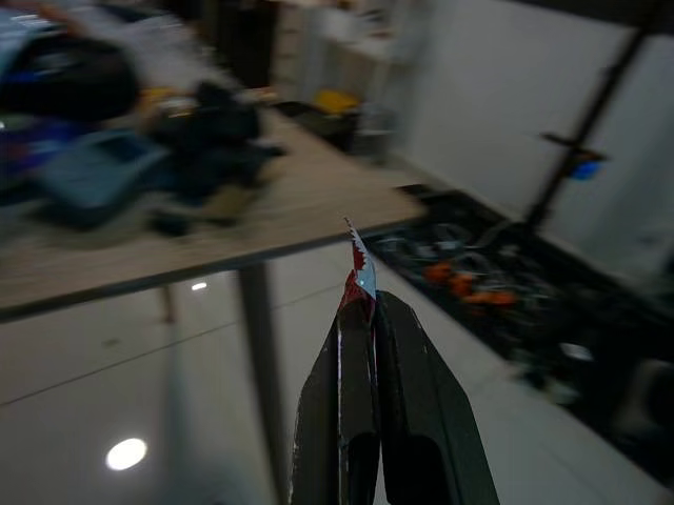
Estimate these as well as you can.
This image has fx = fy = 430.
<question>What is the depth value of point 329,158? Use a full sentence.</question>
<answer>Along the camera's viewing axis, point 329,158 is 523mm out.</answer>
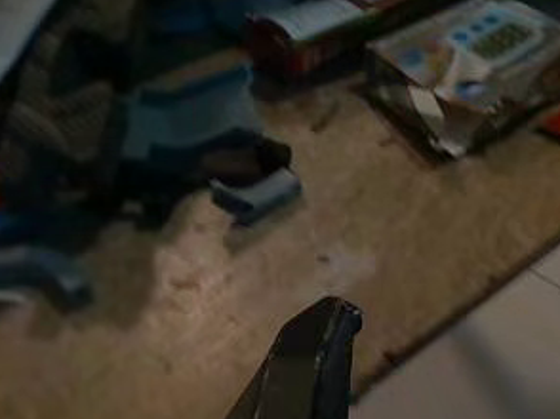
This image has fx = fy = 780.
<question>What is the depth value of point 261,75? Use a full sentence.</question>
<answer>Along the camera's viewing axis, point 261,75 is 346mm out.</answer>
